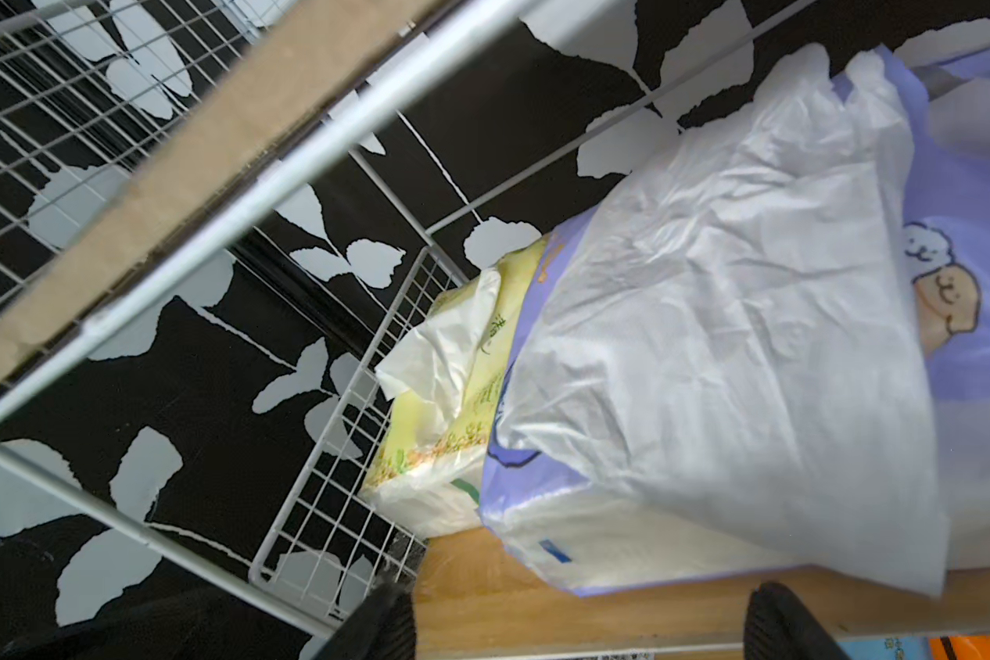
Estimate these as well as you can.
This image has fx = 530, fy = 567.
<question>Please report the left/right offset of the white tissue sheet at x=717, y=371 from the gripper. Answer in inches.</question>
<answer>Right: 1.1 in.</answer>
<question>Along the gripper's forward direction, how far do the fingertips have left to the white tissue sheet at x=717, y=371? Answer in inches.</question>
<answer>1.1 in.</answer>
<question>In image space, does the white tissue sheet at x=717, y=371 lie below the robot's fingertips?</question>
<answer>No.</answer>
